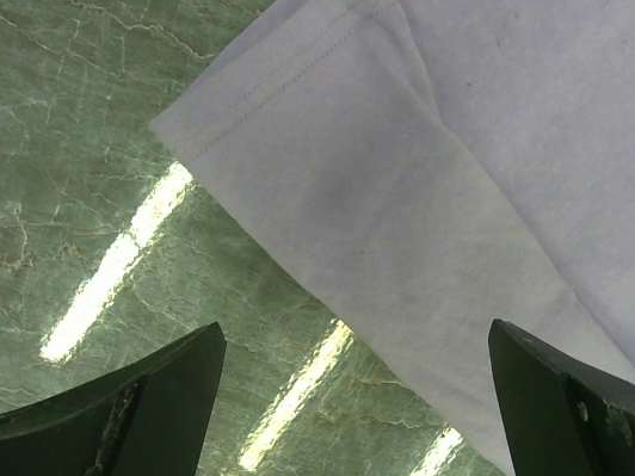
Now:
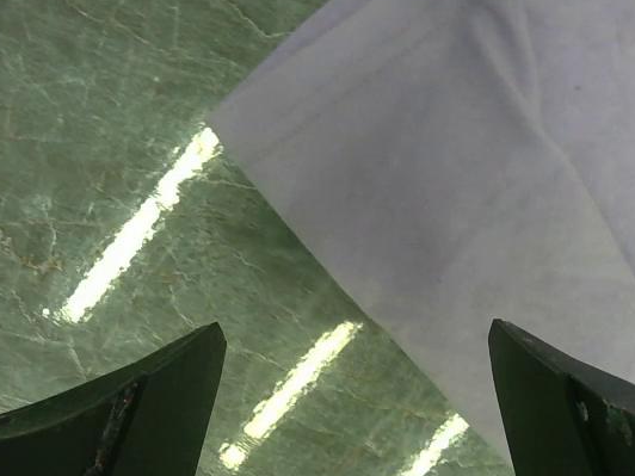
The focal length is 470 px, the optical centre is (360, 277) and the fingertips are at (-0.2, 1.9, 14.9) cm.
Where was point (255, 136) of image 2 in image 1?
[192, 137]
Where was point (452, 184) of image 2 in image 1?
[366, 169]
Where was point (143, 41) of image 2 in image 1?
[96, 66]
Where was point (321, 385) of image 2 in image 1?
[273, 359]
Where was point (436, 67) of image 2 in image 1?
[342, 73]
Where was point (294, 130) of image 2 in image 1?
[228, 133]
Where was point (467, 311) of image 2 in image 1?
[390, 279]
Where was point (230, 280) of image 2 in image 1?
[184, 267]
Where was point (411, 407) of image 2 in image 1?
[355, 374]
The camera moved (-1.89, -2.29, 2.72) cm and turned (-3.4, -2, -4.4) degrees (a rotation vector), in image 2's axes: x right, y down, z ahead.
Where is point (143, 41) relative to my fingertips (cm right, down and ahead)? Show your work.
Same point in image 1: (96, 66)
Lens distortion: small
Without the rotation = (96, 66) rotated by (3.4, 2, 4.4) degrees = (128, 16)
Parallax in y = 16 - 41 = -25 px
Pixels from centre = 16 - 277 = -261 px
Depth = (focal length * move down - pixels from centre * move ahead) / parallax = (470 * (-2.29) - (-261) * 2.72) / (-25) = (-1076.3 - (-709.92)) / (-25) = -366.38 / (-25) = 14.7 cm
Right of the camera ≈ -6.9 cm
Down from the camera ≈ -7.5 cm
Offset = (right, down, depth) - fingertips = (-6.9, -7.5, 14.7) - (-0.2, 1.9, 14.9) = (-6.7, -9.4, -0.2) cm
Between the fingers? no
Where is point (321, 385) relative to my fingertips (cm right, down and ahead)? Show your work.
Same point in image 1: (273, 359)
Lens distortion: small
Without the rotation = (273, 359) rotated by (3.4, 2, 4.4) degrees = (286, 324)
Parallax in y = 324 - 385 = -61 px
Pixels from centre = 324 - 277 = 47 px
Depth = (focal length * move down - pixels from centre * move ahead) / parallax = (470 * (-2.29) - 47 * 2.72) / (-61) = (-1076.3 - 127.84) / (-61) = -1204.14 / (-61) = 19.7 cm
Right of the camera = (x - centre x) * depth / focal length = (321 - 360) * 19.7 / 470 = -1.6 cm
Down from the camera = (y - centre y) * depth / focal length = (385 - 277) * 19.7 / 470 = 4.5 cm
Offset = (right, down, depth) - fingertips = (-1.6, 4.5, 19.7) - (-0.2, 1.9, 14.9) = (-1.4, 2.6, 4.8) cm
Between the fingers? no
